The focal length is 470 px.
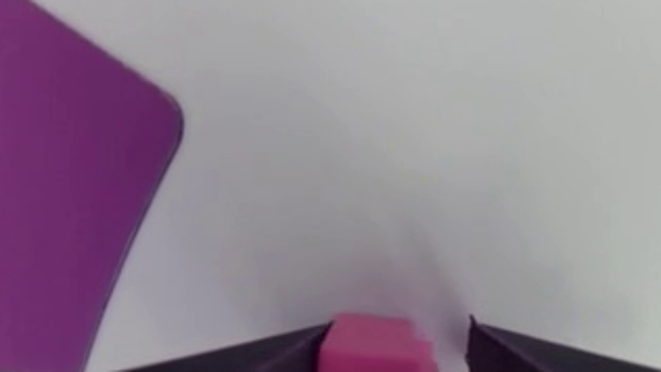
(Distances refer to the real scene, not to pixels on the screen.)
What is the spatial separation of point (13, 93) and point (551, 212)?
0.20 meters

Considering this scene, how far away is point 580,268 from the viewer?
10.5cm

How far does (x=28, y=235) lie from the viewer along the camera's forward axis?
152mm

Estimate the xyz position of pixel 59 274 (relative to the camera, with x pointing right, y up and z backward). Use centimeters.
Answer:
(-9.7, -2.9, -14.6)

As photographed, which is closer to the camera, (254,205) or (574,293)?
(574,293)

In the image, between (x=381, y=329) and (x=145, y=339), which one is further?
(x=145, y=339)

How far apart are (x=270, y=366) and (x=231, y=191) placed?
0.07 metres

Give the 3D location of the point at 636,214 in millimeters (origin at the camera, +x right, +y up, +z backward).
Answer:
(77, -7, -102)

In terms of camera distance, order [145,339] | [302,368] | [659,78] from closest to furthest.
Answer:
[302,368]
[659,78]
[145,339]

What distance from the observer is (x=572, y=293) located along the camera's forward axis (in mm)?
105

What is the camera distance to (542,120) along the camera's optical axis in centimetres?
11.0

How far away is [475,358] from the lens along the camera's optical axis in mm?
97

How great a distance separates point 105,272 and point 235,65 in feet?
0.25

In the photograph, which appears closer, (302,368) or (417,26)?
(302,368)

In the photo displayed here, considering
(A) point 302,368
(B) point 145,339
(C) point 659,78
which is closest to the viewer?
(A) point 302,368

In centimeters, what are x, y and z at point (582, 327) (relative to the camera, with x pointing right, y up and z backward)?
(6.3, -3.6, -10.4)

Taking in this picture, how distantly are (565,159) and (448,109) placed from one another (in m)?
0.03

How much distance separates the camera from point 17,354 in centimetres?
15.3

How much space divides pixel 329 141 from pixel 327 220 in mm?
21

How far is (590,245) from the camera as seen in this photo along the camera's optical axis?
105mm

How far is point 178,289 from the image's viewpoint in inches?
5.28

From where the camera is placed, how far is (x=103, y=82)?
14.5cm
